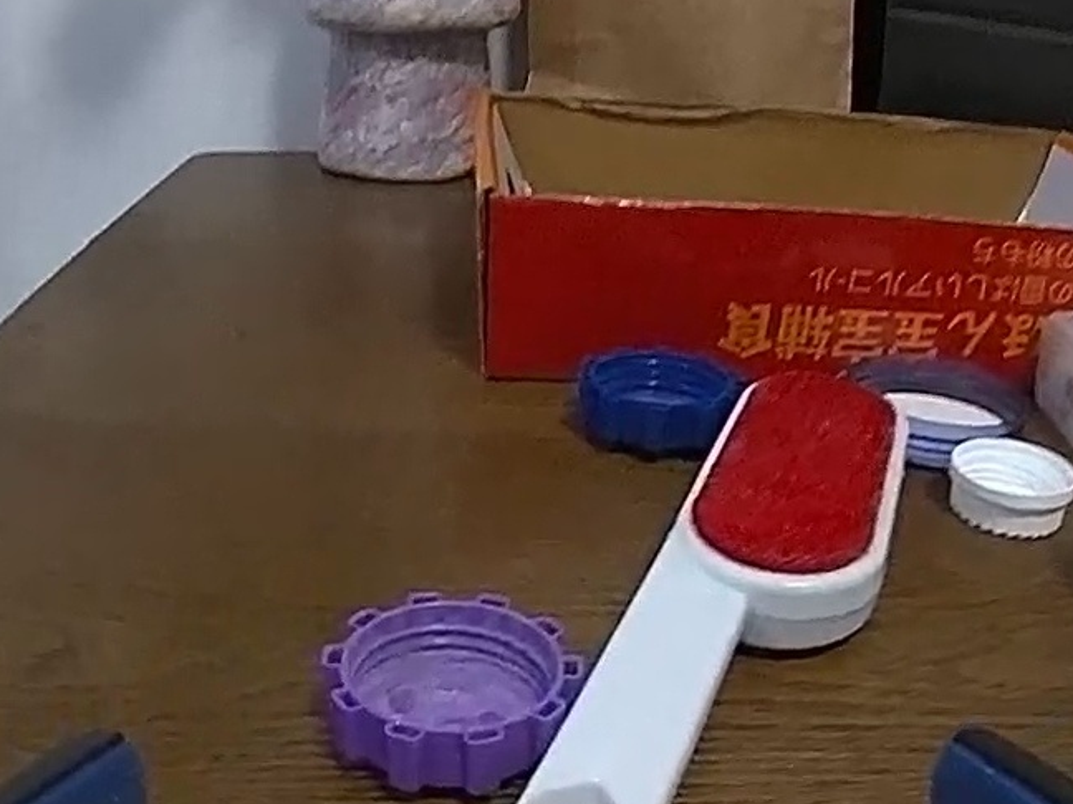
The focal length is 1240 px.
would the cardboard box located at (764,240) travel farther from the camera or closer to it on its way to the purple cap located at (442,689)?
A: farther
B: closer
B
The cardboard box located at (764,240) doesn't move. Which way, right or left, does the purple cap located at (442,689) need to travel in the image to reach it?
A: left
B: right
B
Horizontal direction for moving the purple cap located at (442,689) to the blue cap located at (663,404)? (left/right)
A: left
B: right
B
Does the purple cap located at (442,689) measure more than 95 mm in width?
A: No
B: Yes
A
